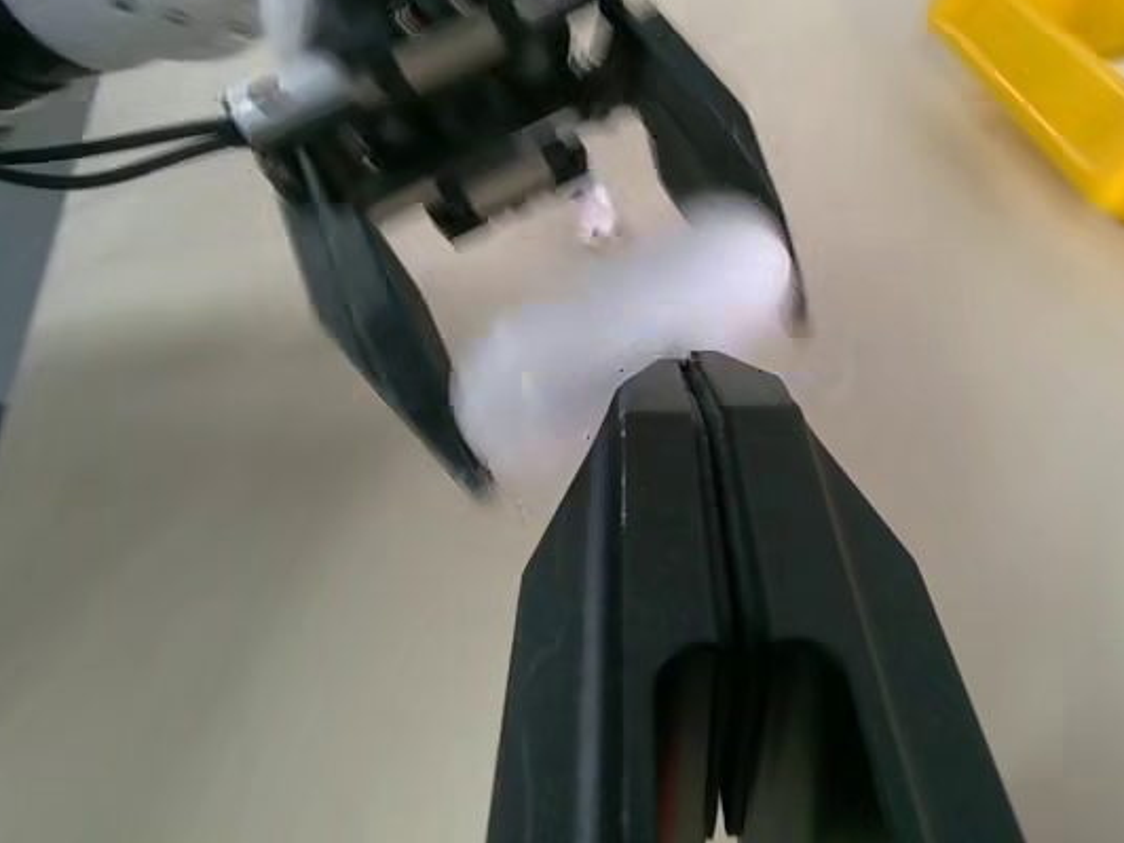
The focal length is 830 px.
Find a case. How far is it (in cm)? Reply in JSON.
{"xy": [615, 328], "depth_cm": 12.3}
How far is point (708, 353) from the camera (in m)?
0.096
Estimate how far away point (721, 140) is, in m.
0.150
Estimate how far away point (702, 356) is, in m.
0.095
